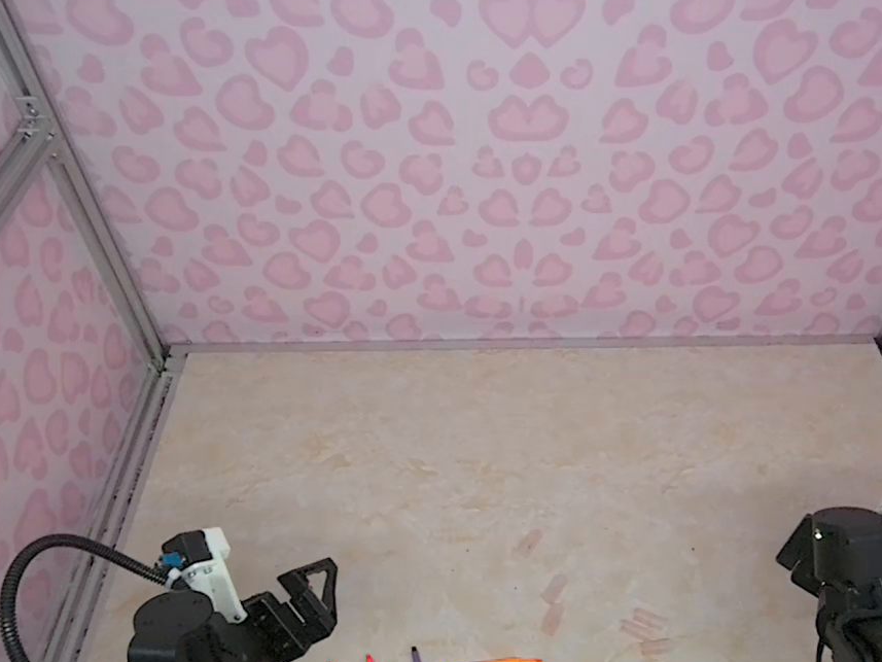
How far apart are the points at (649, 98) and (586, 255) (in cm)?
24.6
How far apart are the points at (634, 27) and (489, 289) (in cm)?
42.1
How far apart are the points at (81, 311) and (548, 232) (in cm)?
66.2
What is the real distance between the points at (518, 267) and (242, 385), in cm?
46.0
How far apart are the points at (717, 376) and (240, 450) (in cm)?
72.9
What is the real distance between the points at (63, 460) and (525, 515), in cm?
62.5
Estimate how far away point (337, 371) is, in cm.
121.2
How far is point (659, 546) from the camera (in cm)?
100.7
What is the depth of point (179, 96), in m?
0.95
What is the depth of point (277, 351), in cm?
124.2
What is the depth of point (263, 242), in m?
1.12
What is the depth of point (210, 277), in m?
1.16
